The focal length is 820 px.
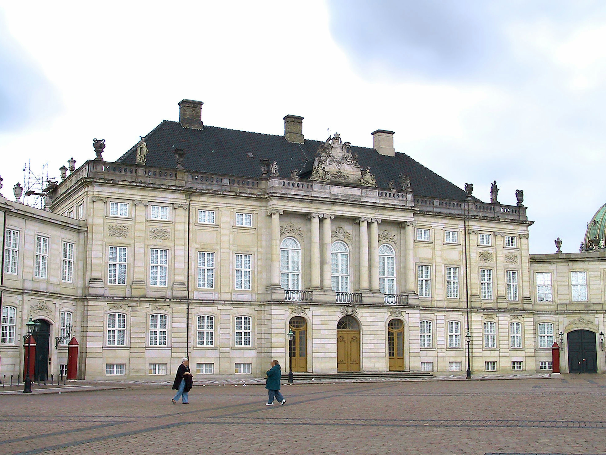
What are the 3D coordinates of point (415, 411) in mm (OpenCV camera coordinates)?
(3402, 5542, 24941)

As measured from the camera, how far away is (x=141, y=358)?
49.3 m

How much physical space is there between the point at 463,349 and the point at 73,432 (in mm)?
45577

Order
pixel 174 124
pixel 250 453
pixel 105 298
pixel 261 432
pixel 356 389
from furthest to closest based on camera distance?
pixel 174 124, pixel 105 298, pixel 356 389, pixel 261 432, pixel 250 453

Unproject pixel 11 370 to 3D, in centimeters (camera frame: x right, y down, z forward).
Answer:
(-1500, 737, 4242)

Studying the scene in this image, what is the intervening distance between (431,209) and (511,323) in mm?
11236

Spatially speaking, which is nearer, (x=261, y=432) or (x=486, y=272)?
(x=261, y=432)

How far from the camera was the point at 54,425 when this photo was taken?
20618mm

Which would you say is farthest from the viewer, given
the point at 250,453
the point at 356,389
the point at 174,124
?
the point at 174,124

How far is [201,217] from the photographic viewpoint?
52306 mm

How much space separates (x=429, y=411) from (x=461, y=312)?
37.6 meters

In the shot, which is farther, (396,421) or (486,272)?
(486,272)

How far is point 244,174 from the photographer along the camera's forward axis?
5612 centimetres

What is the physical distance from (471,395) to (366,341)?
2284 centimetres

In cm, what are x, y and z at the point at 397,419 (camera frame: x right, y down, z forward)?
(255, 517, 2228)

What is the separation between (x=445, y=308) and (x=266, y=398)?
31217 millimetres

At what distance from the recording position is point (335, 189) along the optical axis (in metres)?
56.1

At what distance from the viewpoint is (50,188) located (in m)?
58.3

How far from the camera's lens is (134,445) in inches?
675

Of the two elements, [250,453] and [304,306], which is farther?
[304,306]

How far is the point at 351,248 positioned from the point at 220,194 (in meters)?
10.3

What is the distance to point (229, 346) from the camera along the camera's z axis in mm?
52495

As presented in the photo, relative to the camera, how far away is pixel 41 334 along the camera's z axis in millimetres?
45422
